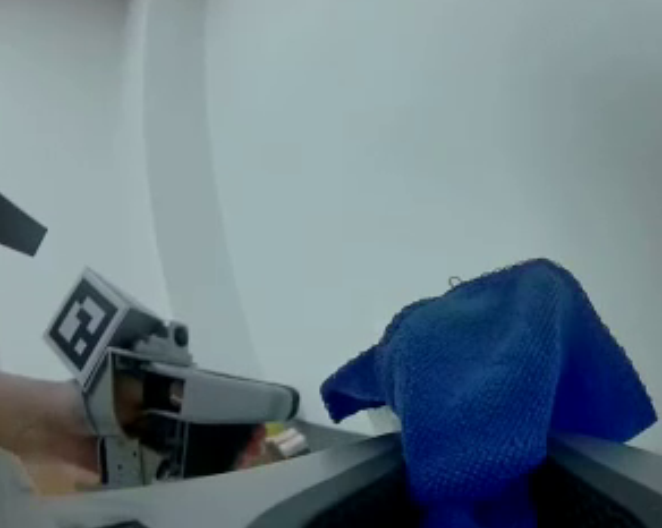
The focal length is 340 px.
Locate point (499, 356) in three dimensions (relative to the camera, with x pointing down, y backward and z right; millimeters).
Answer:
(26, -84, 44)

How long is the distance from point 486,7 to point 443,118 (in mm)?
228

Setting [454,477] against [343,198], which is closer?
[454,477]

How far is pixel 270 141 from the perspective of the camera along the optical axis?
1051mm

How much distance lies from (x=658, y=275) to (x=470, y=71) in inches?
19.28

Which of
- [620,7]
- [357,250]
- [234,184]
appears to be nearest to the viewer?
[620,7]

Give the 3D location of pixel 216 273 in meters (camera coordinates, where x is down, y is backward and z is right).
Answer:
(0.033, -1.374, -0.428)

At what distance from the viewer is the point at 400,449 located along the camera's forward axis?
0.09 metres

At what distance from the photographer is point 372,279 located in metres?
0.80

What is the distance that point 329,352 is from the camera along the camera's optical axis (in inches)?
38.28

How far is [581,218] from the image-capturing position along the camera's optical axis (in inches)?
17.11

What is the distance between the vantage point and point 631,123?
0.35 m

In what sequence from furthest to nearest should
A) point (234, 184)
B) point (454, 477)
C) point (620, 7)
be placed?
point (234, 184)
point (620, 7)
point (454, 477)

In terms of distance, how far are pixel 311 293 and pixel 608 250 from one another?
75.7 centimetres

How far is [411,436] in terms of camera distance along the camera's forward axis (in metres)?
0.09

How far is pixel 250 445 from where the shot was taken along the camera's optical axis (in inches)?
11.31

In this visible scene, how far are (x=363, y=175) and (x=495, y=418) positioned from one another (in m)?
0.74

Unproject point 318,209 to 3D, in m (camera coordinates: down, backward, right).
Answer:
(-0.138, -0.915, -0.034)

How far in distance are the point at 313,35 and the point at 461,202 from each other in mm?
633

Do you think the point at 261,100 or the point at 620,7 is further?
the point at 261,100

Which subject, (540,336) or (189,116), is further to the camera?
(189,116)

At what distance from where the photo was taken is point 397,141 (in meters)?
0.69

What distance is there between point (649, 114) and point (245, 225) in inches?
46.17
